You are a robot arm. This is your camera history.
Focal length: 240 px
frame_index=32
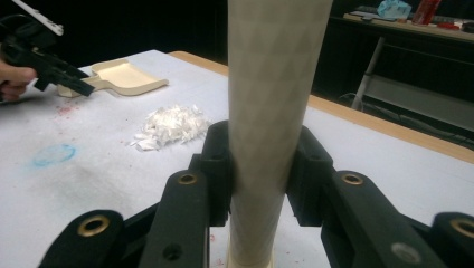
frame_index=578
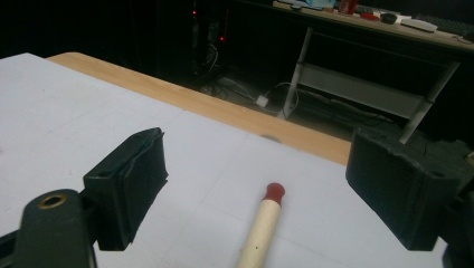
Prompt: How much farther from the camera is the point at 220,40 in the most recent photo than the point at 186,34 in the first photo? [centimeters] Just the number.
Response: 30.4

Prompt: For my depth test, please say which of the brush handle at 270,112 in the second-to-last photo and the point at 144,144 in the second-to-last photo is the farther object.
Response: point at 144,144 in the second-to-last photo

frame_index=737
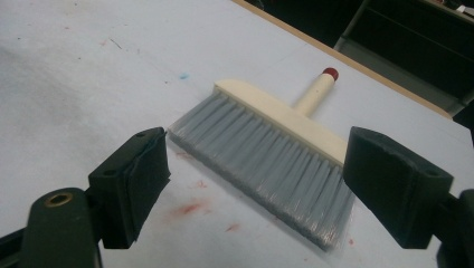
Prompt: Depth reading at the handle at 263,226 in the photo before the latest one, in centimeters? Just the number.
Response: 23.3

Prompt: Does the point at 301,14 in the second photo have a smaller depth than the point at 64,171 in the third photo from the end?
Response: no

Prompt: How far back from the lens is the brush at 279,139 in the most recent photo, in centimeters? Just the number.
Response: 21.1

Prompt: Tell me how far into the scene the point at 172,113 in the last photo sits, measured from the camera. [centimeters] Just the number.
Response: 21.7

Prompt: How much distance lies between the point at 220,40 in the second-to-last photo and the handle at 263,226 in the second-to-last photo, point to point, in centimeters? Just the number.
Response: 186.9

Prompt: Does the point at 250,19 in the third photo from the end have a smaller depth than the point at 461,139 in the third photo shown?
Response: yes

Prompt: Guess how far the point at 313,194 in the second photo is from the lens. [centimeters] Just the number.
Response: 30.0

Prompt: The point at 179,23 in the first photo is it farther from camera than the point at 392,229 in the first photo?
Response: yes

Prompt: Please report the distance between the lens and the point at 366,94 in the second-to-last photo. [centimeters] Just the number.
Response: 148.9

